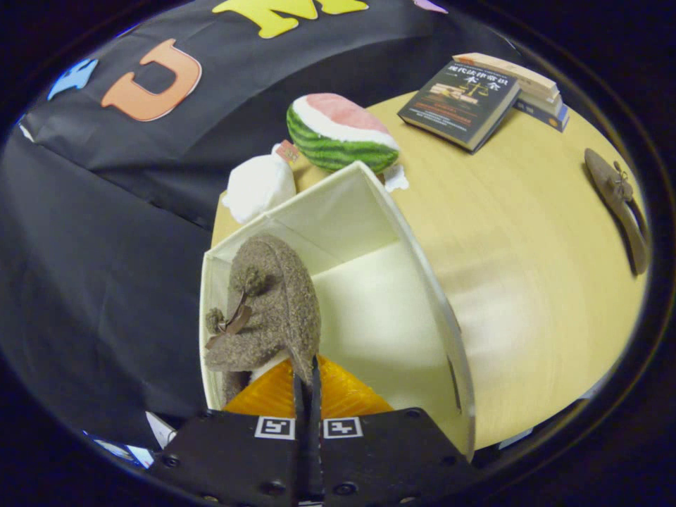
Q: Roughly how far is the spot at pixel [156, 184] from the spot at pixel [450, 253] in the actual scene?
A: 0.888 metres
Q: I'd like the distance from the camera to the spot at pixel [474, 244].
A: 0.254 metres
Q: Estimate depth: the spot at pixel [450, 253].
A: 0.267 metres
Q: If you stretched a string from the spot at pixel [196, 112] straight to the spot at pixel [404, 113], how long would it be?
A: 0.547 metres
